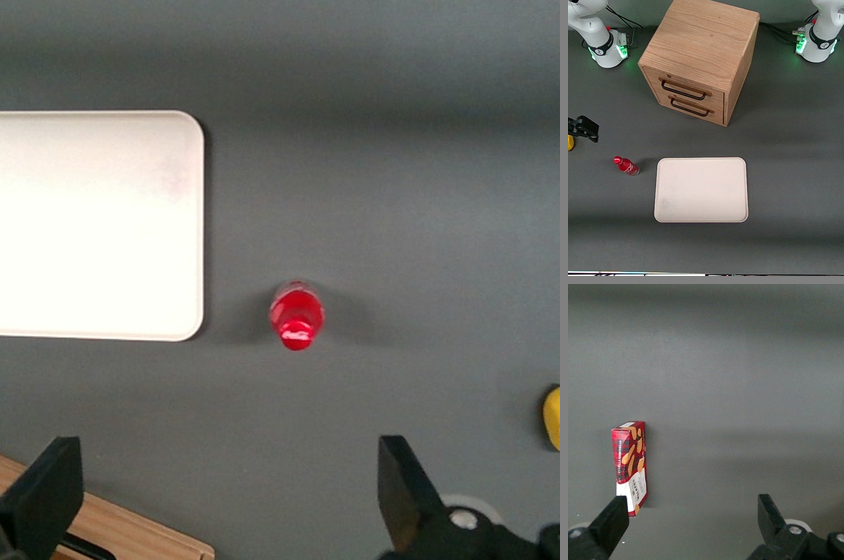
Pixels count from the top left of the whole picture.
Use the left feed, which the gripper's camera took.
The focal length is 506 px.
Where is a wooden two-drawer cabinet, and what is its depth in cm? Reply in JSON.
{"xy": [127, 531], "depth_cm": 59.3}
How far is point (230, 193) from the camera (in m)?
0.584
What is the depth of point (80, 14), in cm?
57.2
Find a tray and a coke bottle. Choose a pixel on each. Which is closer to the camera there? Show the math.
Tray: at (49, 223), depth ≈ 59.9 cm
Coke bottle: at (295, 314), depth ≈ 43.2 cm
Depths: 43.2 < 59.9
Answer: coke bottle
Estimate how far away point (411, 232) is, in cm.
57.7
